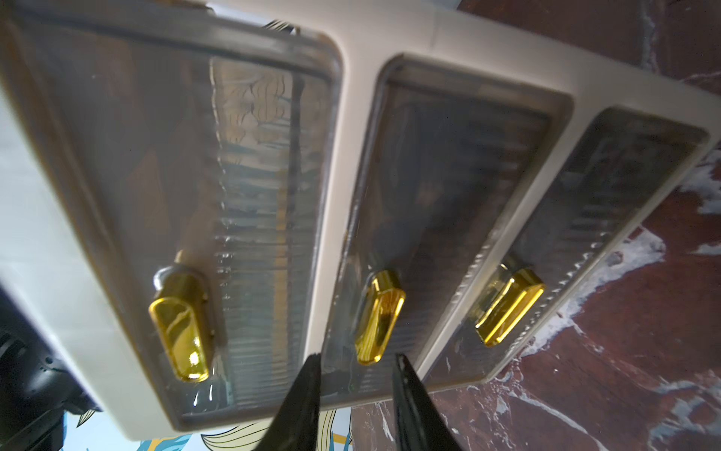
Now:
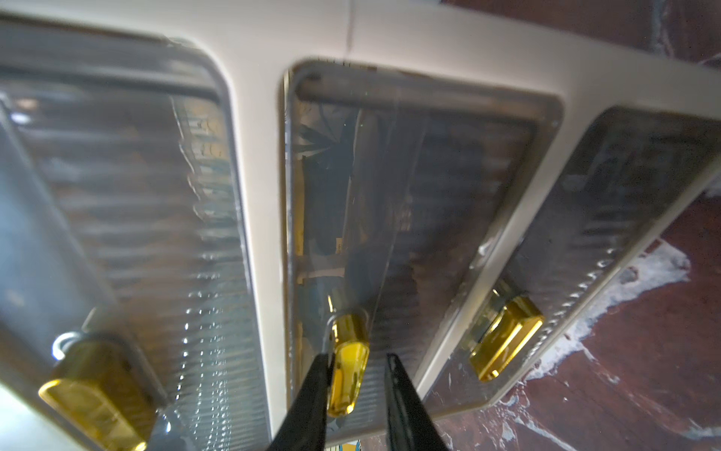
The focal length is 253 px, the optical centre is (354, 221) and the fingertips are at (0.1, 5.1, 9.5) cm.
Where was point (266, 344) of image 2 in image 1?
[318, 293]
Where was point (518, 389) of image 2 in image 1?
[513, 366]
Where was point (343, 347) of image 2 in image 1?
[382, 294]
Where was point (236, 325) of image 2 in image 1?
[293, 275]
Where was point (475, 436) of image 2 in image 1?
[470, 413]
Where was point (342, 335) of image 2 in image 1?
[381, 285]
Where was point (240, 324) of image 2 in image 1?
[297, 274]
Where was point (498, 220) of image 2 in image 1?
[514, 197]
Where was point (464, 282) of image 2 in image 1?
[480, 253]
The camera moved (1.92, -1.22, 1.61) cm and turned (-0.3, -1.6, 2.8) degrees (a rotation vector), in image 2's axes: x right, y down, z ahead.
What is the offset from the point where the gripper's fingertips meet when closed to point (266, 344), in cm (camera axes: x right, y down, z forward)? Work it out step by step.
Same point in image 1: (318, 293)
Lens distortion: small
Corrected for the turn = (318, 293) rotated by (0.3, 1.6, -2.8) degrees = (329, 293)
Disparity in x = 329 − 266 = 63 px
Pixels from centre = 329 − 354 = -25 px
Depth = (focal length × move right − pixels from centre × move ahead) / disparity = (253 × 1.92 − (-25) × 1.61) / 63 = (485.76 − (-40.25)) / 63 = 526.01 / 63 = 8.3 cm
Right of the camera ≈ -2.9 cm
Down from the camera ≈ 3.8 cm
Offset = (right, down, depth) − fingertips = (-2.9, 3.8, 8.3) − (0.1, 5.1, 9.5) = (-3.0, -1.3, -1.2) cm
Between the fingers? maybe
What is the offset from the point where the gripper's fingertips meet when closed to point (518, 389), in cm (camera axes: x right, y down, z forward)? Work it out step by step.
Same point in image 1: (513, 366)
Lens distortion: small
Corrected for the turn = (513, 366) rotated by (0.3, 1.6, -2.8) degrees = (530, 359)
Disparity in y = 359 − 389 = -30 px
Pixels from centre = 359 − 221 = 138 px
Depth = (focal length × move down − pixels from centre × move ahead) / disparity = (253 × (-1.22) − 138 × 1.61) / (-30) = (-308.66 − 222.18) / (-30) = -530.84 / (-30) = 17.7 cm
Right of the camera ≈ 11.5 cm
Down from the camera ≈ 11.0 cm
Offset = (right, down, depth) − fingertips = (11.5, 11.0, 17.7) − (0.1, 5.1, 9.5) = (11.4, 5.9, 8.2) cm
Between the fingers? no
